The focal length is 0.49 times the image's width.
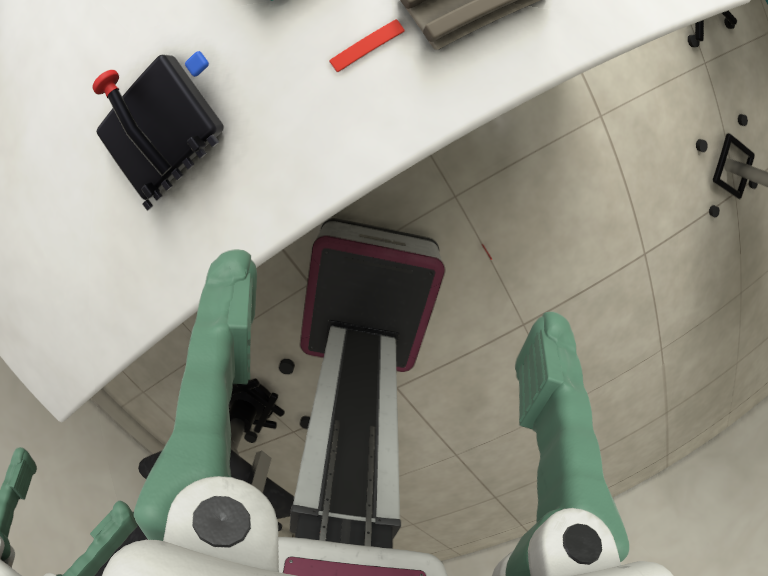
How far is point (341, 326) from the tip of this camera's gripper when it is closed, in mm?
1012

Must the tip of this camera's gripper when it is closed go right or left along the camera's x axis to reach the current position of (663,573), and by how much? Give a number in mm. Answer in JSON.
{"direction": "right", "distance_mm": 40}

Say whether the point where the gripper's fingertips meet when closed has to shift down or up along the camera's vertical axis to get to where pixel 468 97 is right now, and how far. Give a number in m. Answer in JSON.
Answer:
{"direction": "up", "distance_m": 0.226}

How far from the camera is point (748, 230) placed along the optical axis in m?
1.193

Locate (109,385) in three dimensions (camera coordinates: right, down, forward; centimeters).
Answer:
(-153.4, 54.5, 166.2)

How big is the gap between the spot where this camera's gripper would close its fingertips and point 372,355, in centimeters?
92.9

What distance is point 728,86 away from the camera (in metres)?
0.908

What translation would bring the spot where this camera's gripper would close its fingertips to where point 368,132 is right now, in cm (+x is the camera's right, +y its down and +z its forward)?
(-2.2, -18.7, 26.9)

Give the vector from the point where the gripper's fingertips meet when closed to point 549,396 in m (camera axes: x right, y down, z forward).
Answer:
(0.046, 0.023, -0.032)

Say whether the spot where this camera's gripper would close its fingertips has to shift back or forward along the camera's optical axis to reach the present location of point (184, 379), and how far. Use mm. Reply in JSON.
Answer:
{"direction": "back", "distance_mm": 62}

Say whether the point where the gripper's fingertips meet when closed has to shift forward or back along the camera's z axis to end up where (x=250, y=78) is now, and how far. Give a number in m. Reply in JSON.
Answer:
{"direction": "forward", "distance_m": 0.235}

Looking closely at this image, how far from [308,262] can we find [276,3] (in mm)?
1022

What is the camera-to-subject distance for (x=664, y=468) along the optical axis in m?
2.062

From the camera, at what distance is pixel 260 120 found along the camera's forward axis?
39.5 cm

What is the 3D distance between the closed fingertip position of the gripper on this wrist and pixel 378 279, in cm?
93.7

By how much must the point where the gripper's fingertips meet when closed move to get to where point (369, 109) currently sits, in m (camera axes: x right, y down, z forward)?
(-0.021, -0.211, 0.256)

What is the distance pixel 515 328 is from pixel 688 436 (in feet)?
6.237

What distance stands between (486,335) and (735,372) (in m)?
1.895

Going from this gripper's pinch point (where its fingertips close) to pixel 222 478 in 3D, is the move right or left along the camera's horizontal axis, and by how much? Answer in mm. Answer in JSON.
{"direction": "left", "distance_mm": 31}

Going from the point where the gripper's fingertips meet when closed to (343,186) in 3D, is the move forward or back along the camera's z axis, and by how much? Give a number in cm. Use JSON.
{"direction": "forward", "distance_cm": 29.9}
